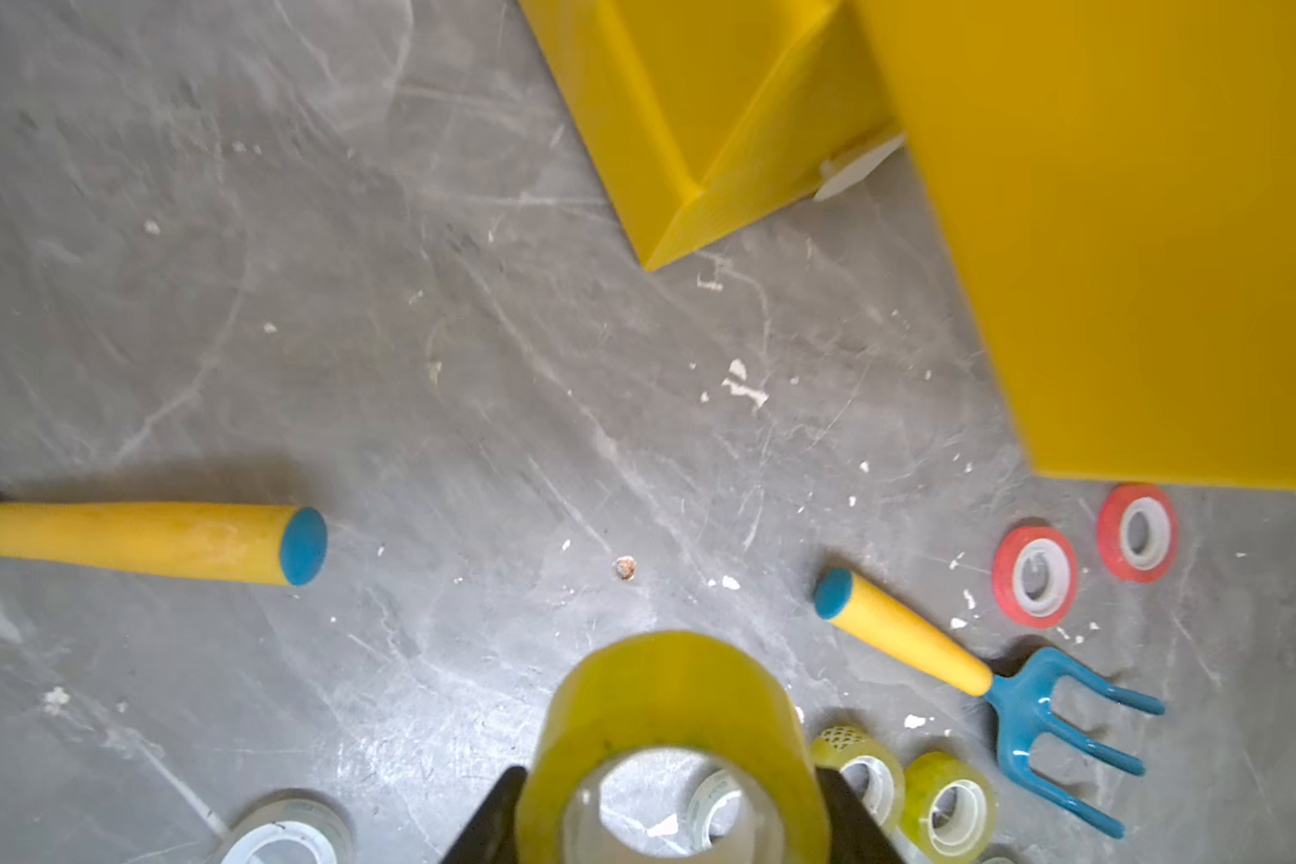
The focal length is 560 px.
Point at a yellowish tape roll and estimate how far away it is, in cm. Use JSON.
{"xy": [943, 780], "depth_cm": 28.3}
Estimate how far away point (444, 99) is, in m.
0.236
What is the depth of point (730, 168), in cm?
17.4
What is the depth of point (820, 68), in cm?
13.7
